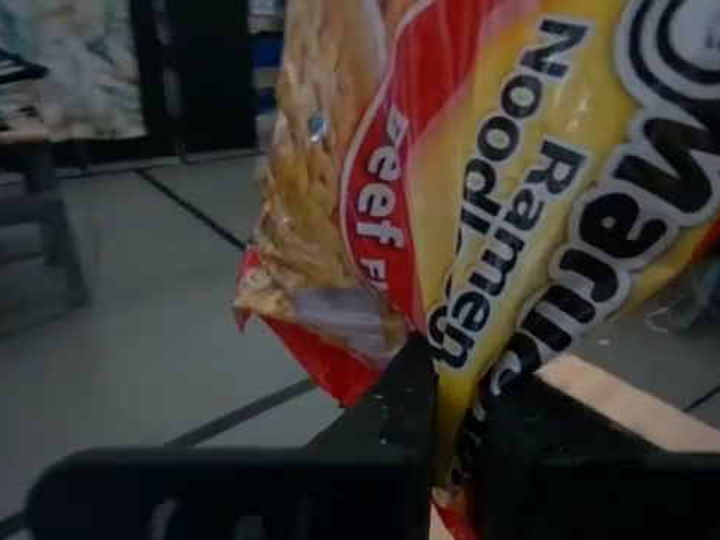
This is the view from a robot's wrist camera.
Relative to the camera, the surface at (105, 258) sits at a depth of 3.0 m.
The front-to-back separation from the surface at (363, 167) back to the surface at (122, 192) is 3.9 m.
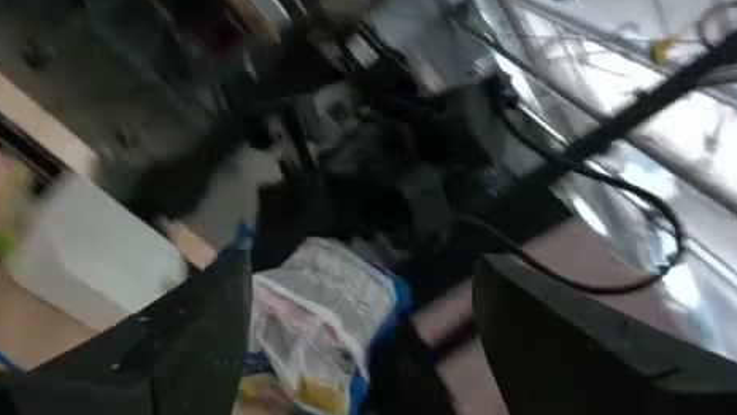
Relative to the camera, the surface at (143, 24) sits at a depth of 3.0 m.
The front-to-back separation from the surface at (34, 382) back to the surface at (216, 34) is 3.0 m.
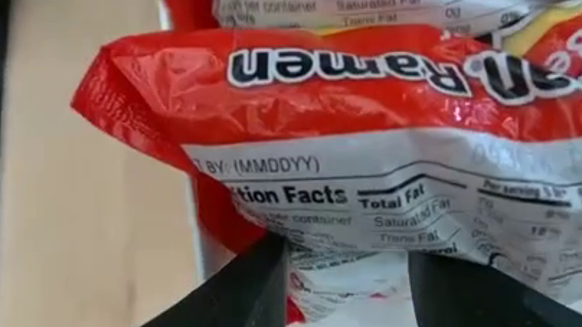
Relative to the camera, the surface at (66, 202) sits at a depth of 0.2 m.
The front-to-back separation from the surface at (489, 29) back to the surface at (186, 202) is 0.1 m.
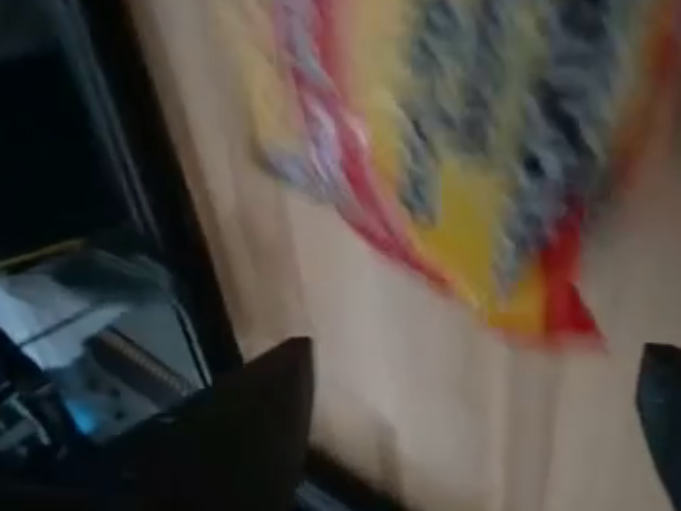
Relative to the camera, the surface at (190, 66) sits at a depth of 0.2 m.
